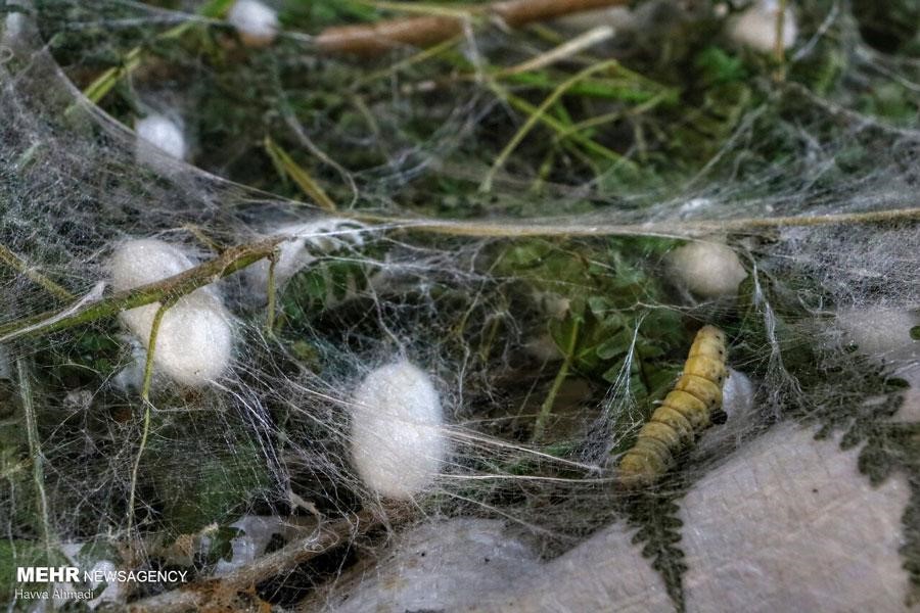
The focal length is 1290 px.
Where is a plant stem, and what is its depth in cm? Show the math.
Position in the image: (146, 409)
Edges: (128, 535), (163, 302)
Span in the image = sqrt((163 - 128)**2 + (535 - 302)**2) = 236 px
True span ~ 5.6 cm
Depth = focal length * true span / span in the image = 1290 * 5.6 / 236 = 30.6 cm
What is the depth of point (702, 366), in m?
0.310
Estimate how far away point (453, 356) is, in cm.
34.4
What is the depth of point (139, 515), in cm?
29.8
